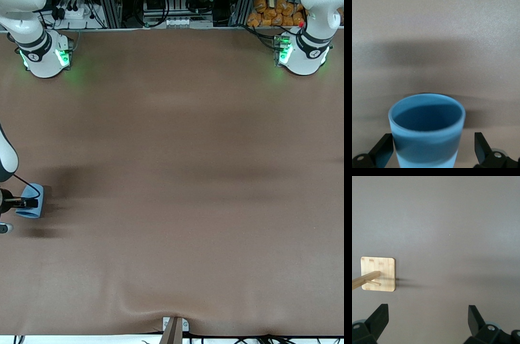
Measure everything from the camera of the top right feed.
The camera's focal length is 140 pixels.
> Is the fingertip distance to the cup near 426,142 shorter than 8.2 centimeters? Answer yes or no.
Yes
